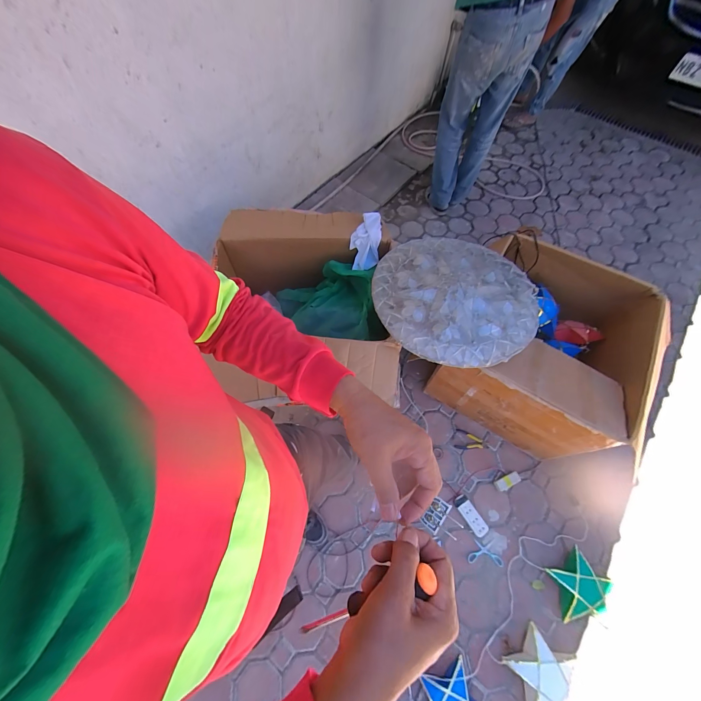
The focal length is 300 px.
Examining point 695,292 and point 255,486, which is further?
point 695,292

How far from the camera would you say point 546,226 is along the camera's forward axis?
222.3 centimetres

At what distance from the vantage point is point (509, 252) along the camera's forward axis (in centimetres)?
147.3

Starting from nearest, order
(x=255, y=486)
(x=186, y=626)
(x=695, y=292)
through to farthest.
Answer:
(x=186, y=626) < (x=255, y=486) < (x=695, y=292)

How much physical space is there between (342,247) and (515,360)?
2.841 feet

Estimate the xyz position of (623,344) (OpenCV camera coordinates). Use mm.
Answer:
(1286, -30, 1403)

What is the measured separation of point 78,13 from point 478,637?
2.369 m

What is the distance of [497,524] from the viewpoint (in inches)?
49.91

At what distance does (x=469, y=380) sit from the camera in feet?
3.869

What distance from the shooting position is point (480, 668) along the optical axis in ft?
3.470

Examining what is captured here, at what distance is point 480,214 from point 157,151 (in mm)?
2139

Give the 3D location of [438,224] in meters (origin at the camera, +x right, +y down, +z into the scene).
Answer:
(0.665, -0.957, 2.257)

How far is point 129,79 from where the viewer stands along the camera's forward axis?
100.6cm

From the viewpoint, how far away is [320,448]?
2.199ft

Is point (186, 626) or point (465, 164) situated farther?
point (465, 164)

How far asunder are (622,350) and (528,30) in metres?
1.596

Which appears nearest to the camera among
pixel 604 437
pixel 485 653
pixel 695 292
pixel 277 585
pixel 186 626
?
pixel 186 626

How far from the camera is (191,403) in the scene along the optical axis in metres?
0.216

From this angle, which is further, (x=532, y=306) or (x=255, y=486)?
(x=532, y=306)

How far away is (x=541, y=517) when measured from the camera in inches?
50.47

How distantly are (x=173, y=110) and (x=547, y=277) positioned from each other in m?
1.811

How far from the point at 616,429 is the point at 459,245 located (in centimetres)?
89.8

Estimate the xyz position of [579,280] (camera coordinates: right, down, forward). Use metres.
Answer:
(1.089, -0.331, 1.419)
